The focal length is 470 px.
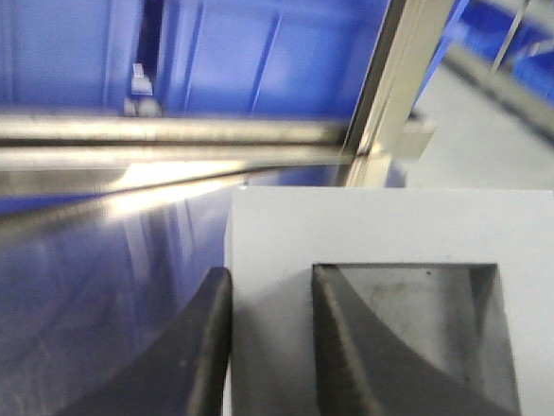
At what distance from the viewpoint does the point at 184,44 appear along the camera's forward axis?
0.546 metres

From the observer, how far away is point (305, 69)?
0.631 meters

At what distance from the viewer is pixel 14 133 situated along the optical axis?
49.0 centimetres

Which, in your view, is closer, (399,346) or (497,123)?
(399,346)

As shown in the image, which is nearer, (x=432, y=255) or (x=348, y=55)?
(x=432, y=255)

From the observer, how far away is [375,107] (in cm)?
61.1

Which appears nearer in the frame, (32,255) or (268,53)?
(32,255)

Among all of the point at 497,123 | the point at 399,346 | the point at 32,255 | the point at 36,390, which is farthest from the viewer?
the point at 497,123

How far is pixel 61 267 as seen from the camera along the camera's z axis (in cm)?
45.4

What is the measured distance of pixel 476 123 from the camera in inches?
96.10

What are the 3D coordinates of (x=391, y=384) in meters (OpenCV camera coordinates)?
(0.016, 0.025, 0.068)

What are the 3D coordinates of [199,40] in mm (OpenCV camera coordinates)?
(-91, -200, 546)

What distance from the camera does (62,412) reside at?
67 mm

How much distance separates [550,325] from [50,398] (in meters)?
0.365

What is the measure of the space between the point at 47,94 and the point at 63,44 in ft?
0.210

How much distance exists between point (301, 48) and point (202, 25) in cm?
13.7

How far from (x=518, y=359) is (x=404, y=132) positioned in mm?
674

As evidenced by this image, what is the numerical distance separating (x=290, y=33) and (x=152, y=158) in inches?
9.21

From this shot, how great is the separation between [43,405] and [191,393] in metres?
0.355

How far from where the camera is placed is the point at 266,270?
0.357 ft

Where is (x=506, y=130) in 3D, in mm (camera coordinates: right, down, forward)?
(1190, -406, 2432)

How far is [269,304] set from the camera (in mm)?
108

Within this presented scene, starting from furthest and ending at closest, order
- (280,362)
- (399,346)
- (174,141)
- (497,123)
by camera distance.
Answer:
(497,123) → (174,141) → (280,362) → (399,346)
